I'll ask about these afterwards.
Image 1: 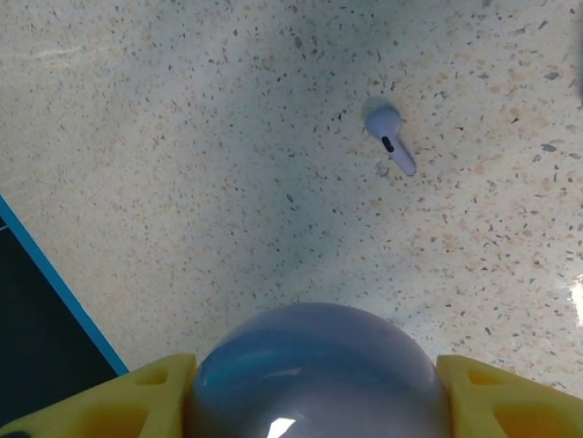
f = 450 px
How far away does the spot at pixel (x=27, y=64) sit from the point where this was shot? 37.2cm
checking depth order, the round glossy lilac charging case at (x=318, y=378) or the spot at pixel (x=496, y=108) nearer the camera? the round glossy lilac charging case at (x=318, y=378)
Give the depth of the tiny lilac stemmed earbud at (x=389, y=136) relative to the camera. 19.0cm
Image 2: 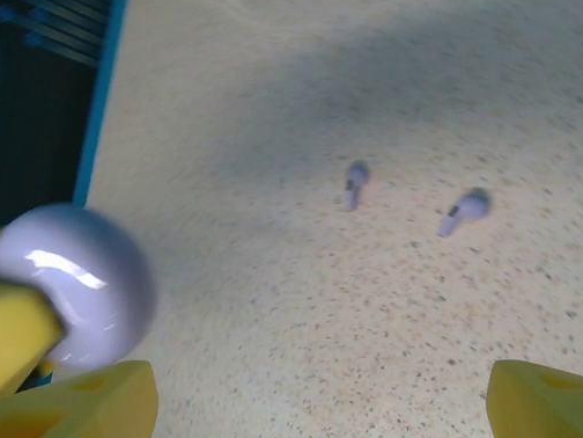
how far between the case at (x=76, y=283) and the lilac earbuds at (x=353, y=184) 22.5cm
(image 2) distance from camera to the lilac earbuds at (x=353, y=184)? 31.7cm
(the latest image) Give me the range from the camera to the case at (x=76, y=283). 11.9cm
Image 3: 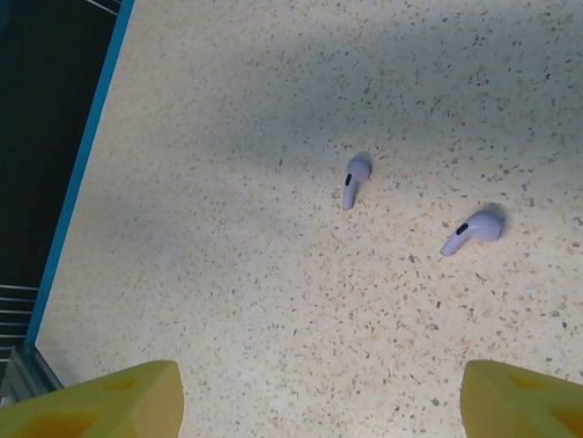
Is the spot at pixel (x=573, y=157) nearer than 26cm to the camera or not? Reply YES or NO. YES
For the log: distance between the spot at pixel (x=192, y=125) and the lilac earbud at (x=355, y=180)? 23.0cm
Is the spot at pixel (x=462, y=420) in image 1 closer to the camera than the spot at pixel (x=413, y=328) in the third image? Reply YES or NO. YES
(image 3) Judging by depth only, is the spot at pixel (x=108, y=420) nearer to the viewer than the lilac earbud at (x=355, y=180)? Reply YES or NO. YES
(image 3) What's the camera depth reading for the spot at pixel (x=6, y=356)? 68.6cm
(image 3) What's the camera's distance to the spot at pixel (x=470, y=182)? 23.3cm
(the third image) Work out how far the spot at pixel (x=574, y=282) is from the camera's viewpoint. 19.0cm
